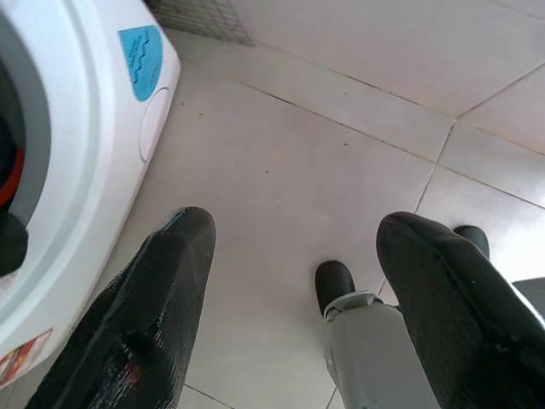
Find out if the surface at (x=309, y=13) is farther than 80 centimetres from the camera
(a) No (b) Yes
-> a
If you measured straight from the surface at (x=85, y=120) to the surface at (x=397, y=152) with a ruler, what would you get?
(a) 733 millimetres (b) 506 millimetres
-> b
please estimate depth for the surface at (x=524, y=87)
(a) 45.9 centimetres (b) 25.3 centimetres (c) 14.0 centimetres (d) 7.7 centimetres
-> a
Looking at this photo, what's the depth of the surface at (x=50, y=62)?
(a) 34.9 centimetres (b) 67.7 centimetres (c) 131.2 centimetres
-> a
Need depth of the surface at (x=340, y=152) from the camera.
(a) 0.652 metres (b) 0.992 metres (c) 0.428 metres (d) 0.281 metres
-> a
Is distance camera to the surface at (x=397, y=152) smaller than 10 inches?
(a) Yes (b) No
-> b
